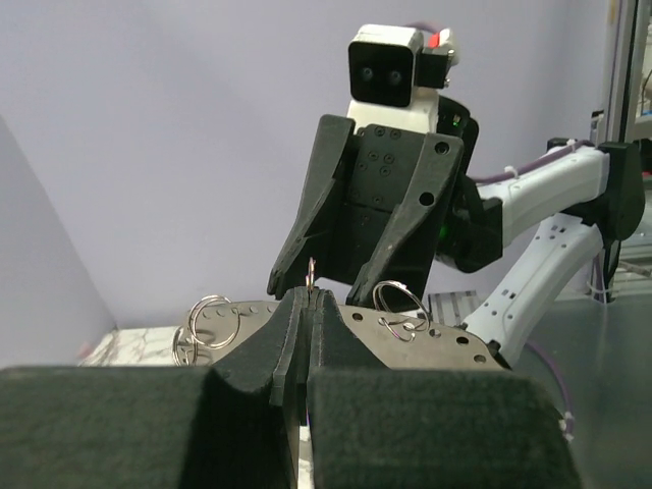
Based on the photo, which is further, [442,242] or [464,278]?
[464,278]

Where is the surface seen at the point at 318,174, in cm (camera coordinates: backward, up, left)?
(-22.6, 4.2, 0.6)

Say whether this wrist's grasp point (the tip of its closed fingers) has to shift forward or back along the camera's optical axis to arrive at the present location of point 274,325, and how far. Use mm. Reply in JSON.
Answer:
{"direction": "back", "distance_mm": 41}

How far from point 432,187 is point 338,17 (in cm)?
49.9

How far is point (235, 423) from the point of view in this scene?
0.05 m

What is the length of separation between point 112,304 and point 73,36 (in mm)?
565

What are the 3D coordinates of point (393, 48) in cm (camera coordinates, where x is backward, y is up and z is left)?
(-22.5, 11.4, -3.6)

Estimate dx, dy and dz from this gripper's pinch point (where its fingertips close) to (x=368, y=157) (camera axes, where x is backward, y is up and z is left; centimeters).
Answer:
(-9.6, 7.5, -3.1)

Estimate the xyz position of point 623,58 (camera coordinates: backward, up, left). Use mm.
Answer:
(-532, 257, -397)

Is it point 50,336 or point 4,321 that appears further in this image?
point 50,336

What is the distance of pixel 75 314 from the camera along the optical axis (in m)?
0.86

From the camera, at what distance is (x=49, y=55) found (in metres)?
0.69

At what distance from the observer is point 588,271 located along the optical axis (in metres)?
0.71

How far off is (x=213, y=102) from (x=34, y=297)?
51.7 cm

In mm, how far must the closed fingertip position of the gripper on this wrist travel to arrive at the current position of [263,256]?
682

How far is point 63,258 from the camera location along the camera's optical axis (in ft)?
2.76

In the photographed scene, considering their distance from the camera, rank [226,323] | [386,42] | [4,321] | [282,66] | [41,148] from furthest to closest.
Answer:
[41,148], [4,321], [282,66], [386,42], [226,323]

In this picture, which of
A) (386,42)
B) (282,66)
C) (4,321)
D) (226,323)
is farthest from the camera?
(4,321)

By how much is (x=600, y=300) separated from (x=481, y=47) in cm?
47.8

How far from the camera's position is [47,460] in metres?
0.03

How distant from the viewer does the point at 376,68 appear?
9.39 inches

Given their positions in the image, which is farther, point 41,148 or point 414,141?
point 41,148

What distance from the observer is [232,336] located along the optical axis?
0.538 feet

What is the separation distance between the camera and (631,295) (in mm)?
697

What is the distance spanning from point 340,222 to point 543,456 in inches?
8.79

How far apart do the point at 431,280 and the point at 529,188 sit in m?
0.42

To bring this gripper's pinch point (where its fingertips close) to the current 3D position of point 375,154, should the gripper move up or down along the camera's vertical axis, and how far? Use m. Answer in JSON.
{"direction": "up", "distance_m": 0.077}
